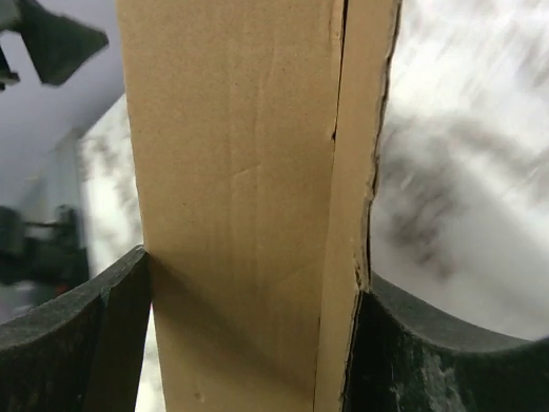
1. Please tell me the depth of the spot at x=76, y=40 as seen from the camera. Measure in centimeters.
Roughly 33.5 cm.
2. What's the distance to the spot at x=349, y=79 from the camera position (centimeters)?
I'd say 9.5 cm.
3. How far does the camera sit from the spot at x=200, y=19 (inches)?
Roughly 3.9 in.
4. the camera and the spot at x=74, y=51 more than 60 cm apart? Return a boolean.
False
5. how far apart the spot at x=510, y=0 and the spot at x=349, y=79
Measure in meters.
I'd say 0.352 m.
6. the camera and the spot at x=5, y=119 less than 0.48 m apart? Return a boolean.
False
